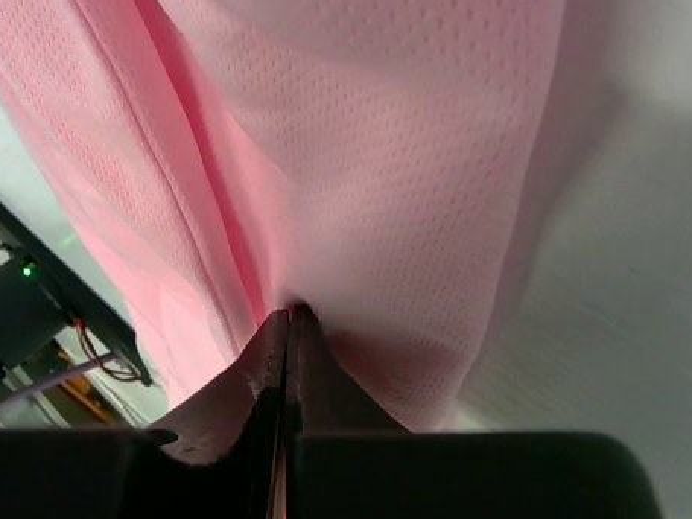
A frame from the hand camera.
Q: Does the point at (526, 49) fall at a range of less than 200 mm from the camera? Answer yes or no.
A: yes
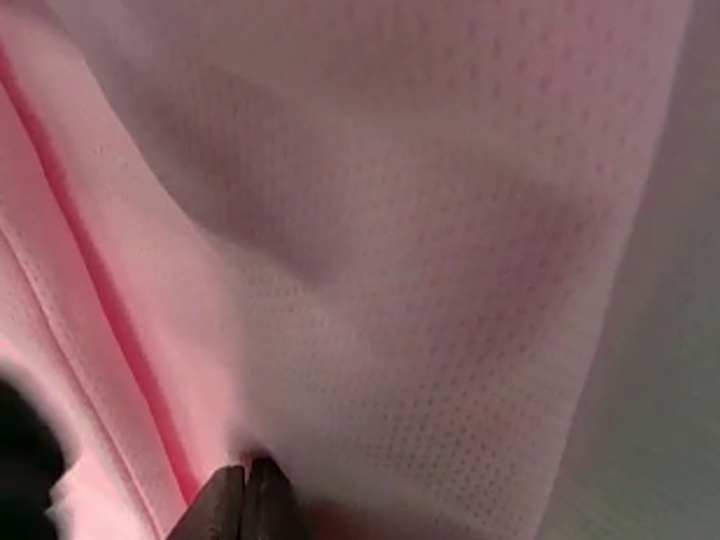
Q: Does the point at (171, 224) fall at a range of less than 66 mm from the camera? Answer yes or no.
A: no
